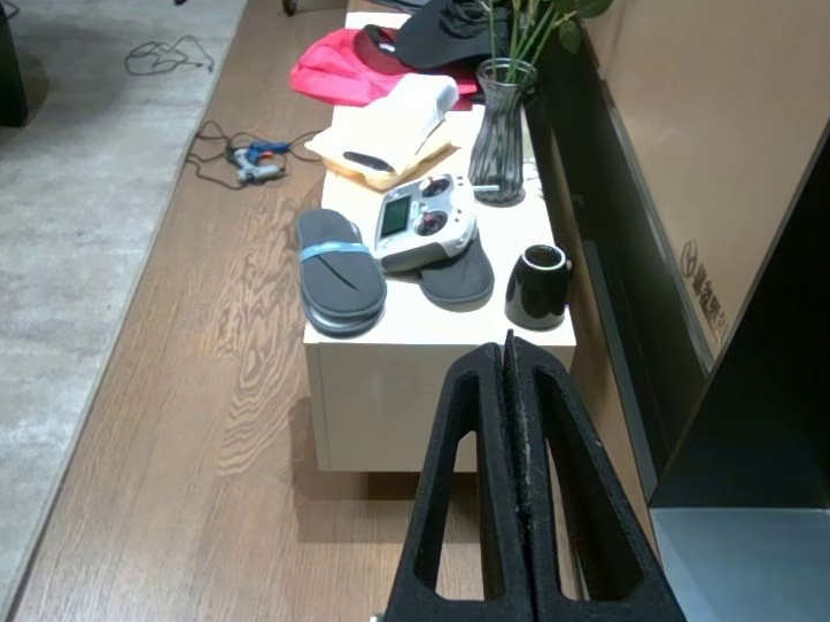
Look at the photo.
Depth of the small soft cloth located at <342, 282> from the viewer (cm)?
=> 103.8 centimeters
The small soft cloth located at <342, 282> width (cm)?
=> 11.4 centimeters
